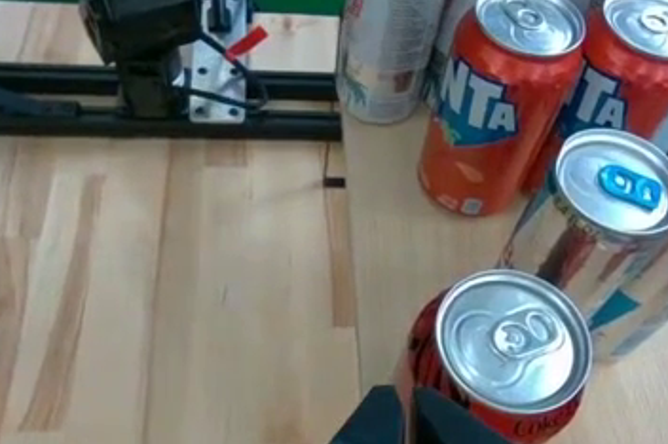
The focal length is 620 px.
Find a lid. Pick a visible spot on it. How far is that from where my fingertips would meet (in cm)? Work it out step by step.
Where the fingertips would meet: pixel (419, 416), depth ≈ 10.9 cm
Lid: pixel (511, 336), depth ≈ 21.0 cm
Ahead = object depth − fingertip depth = 21.0 − 10.9 = 10.1 cm
Right of the fingertips ≈ 4.1 cm
Down from the fingertips ≈ -1.0 cm
Distance = √(ahead² + right² + down²) = √(10.1² + 4.1² + (-1.0)²) = 10.9 cm
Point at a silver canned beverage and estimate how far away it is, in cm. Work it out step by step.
Location: (604, 211)
Opposite edges: (545, 186), (651, 249)
Size in pixels = √((651 − 545)² + (249 − 186)²) = 123 px
Actual size ≈ 4.6 cm
Depth = focal length × actual size ÷ size in pixels = 620 × 4.6 ÷ 123 = 23.2 cm
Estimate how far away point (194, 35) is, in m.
0.497
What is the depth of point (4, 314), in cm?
47.7
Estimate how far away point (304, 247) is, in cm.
53.7
